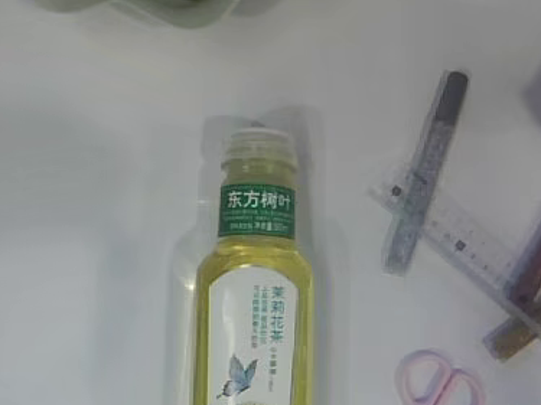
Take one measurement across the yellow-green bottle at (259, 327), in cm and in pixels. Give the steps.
Actual span ~ 5.8 cm
Edges: (196, 325), (311, 330)
Span in pixels = sqrt((311 - 196)**2 + (330 - 325)**2) = 115 px
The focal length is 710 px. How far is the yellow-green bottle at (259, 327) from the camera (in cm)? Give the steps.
Depth = focal length * actual span / span in pixels = 710 * 5.8 / 115 = 35.8 cm
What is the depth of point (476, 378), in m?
0.428
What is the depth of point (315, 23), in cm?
43.2
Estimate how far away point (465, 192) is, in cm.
43.7
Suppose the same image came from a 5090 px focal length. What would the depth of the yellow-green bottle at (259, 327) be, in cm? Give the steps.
Depth = focal length * actual span / span in pixels = 5090 * 5.8 / 115 = 256.7 cm
